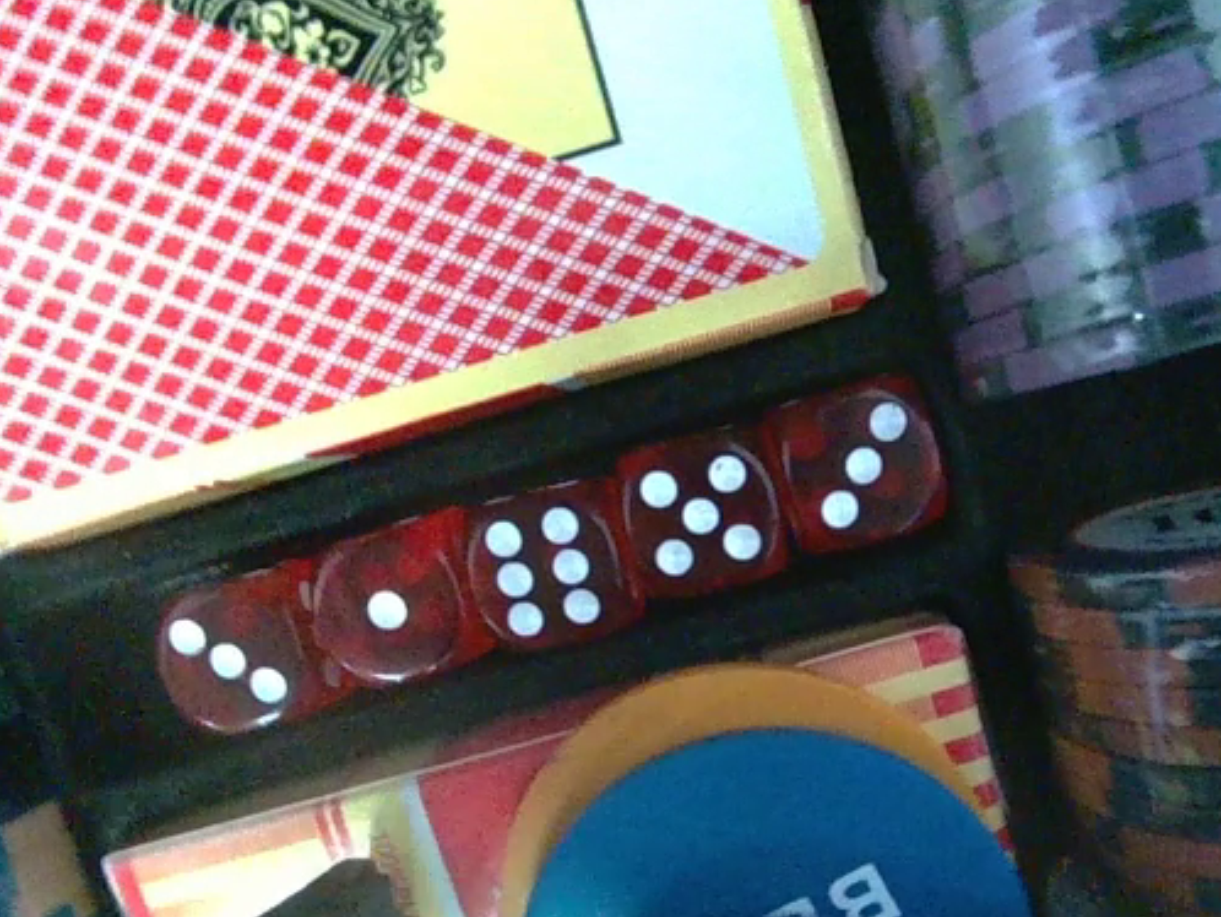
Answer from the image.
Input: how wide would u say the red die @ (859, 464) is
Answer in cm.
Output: 1.6 centimeters
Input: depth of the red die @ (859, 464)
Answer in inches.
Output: 3.7 inches
